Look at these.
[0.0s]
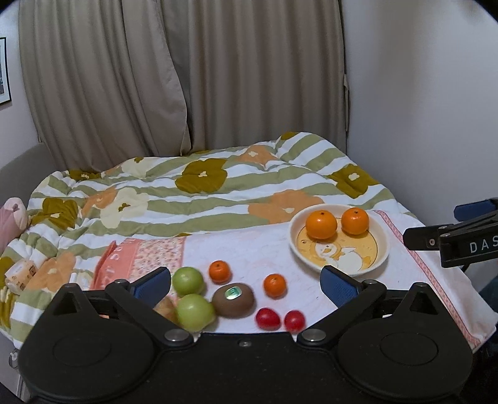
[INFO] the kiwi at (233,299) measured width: 6.4 centimeters
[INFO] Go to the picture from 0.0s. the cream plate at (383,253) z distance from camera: 35.8 centimeters
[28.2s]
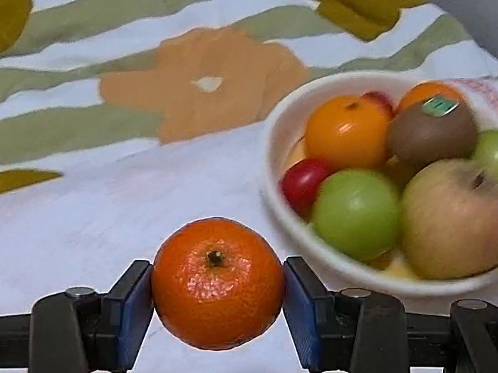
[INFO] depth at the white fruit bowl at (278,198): 31.3 centimeters
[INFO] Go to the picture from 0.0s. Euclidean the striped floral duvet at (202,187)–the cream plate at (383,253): 82.0 centimeters
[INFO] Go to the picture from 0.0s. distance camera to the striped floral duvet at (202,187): 102.5 centimeters
